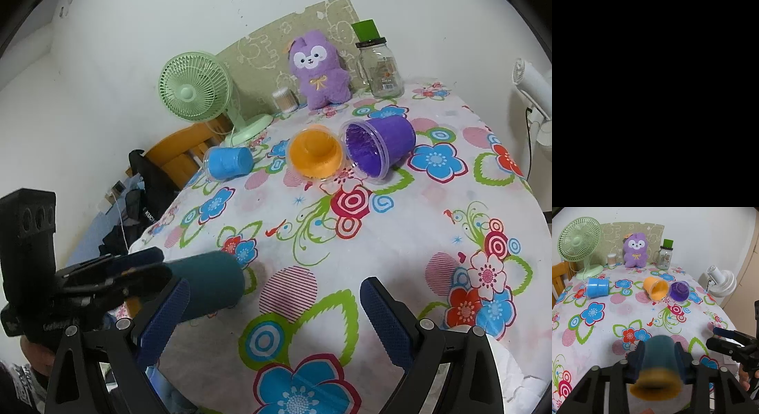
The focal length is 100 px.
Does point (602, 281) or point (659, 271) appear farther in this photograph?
point (659, 271)

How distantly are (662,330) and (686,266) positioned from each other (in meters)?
0.67

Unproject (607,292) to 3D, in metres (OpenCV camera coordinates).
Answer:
(-0.159, -0.061, 0.297)

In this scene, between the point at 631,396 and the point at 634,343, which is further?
the point at 634,343

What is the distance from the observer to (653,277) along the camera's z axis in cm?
32.2

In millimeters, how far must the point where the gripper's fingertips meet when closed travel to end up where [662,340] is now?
21

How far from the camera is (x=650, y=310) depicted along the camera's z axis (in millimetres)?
287

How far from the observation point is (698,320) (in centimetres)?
28.8

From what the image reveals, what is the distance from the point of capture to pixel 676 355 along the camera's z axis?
98 mm

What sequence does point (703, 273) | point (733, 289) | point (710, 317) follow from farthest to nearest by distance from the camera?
1. point (703, 273)
2. point (733, 289)
3. point (710, 317)

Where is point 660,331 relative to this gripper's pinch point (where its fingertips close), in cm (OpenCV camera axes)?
(0.8, 0.8, 11.2)

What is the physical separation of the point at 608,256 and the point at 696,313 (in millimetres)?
550

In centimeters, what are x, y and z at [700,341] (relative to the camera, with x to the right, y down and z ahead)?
(12.1, 8.1, 23.3)

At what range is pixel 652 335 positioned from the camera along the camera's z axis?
0.23 metres

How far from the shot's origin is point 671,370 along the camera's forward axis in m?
0.09

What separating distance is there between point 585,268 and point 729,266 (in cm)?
131.4

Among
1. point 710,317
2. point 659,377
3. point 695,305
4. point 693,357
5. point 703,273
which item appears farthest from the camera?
point 703,273

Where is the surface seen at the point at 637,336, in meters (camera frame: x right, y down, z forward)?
(-0.042, 0.061, 0.220)

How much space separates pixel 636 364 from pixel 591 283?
0.29 metres

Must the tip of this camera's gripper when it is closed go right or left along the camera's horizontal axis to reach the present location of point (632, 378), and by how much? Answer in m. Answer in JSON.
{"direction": "left", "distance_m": 0.023}

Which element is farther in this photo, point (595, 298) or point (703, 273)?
point (703, 273)

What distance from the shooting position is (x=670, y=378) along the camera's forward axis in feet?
0.25

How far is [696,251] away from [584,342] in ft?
2.85

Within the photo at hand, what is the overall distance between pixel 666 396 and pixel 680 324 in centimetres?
20.6

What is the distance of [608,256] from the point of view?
0.47 m

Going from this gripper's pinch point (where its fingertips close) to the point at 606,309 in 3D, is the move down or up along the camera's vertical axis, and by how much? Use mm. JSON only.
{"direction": "up", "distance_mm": 49}

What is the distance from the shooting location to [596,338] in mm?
198
